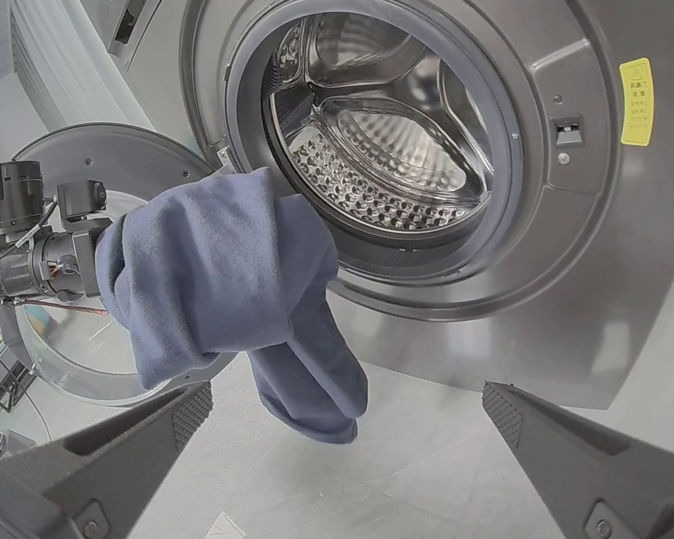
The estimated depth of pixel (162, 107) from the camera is 34.4 cm.
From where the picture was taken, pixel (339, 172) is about 60.3 cm away.
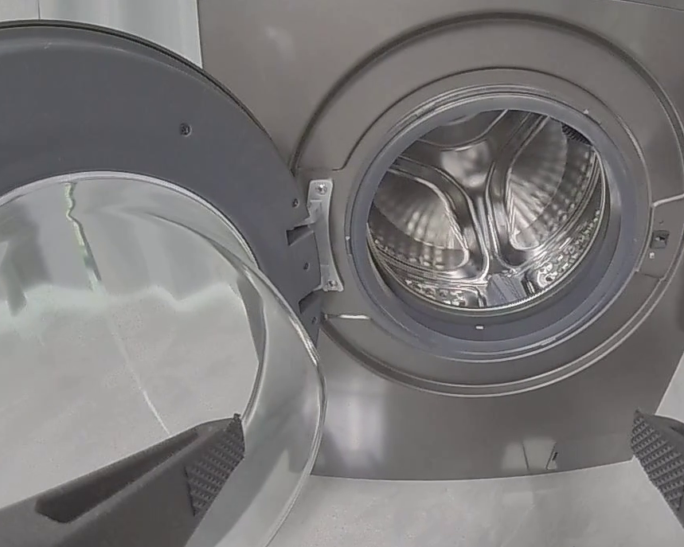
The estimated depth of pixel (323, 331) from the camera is 49.8 cm.
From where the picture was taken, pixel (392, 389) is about 54.0 cm away.
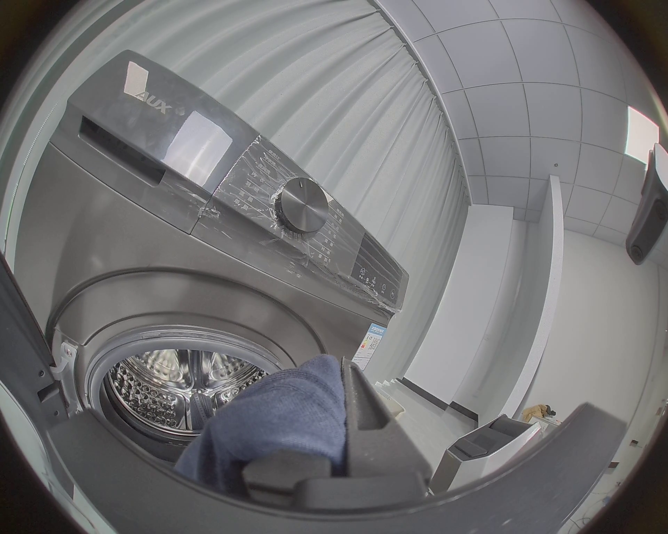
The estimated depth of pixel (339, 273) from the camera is 23.3 cm.
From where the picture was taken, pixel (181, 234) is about 12.7 cm away.
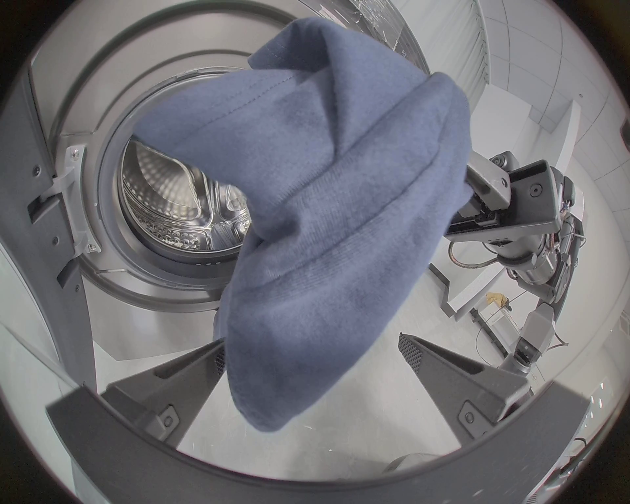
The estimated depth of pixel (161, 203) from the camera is 34.6 cm.
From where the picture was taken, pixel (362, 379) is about 56.9 cm away.
